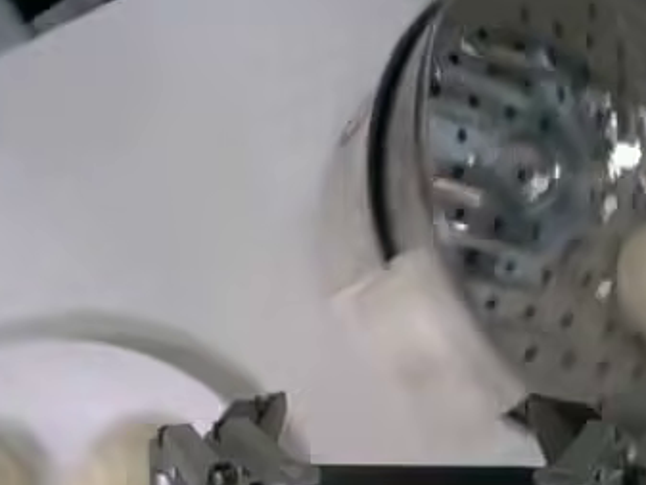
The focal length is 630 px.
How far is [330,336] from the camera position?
1.531ft

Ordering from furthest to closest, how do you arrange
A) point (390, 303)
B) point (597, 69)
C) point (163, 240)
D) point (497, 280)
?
point (163, 240)
point (597, 69)
point (497, 280)
point (390, 303)

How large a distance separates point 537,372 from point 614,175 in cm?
13.7

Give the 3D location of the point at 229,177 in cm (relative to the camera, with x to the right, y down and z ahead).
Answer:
(-6.8, -4.8, 47.2)

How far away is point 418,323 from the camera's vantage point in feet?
0.90

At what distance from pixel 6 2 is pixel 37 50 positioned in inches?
22.23

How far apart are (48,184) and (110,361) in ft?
0.42

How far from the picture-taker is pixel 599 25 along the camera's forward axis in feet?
1.32

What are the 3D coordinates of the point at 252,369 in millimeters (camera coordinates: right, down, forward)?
(-49, 90, 448)

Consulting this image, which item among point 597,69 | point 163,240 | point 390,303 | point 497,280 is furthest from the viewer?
point 163,240

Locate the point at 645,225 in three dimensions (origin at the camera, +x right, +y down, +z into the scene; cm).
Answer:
(19.9, -1.1, 37.2)

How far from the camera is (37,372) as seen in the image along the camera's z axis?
39.5 cm

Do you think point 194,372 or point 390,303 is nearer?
point 390,303

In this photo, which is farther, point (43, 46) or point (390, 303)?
point (43, 46)

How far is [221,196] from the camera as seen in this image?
0.47 m

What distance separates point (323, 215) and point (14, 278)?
8.39 inches

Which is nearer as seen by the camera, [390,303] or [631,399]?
[390,303]

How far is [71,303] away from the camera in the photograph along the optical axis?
0.43 metres

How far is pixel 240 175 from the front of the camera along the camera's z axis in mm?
474

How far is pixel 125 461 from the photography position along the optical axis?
0.40 m

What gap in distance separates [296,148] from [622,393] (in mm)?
288

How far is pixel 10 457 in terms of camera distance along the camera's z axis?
0.39 metres

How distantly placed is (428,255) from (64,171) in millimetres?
283
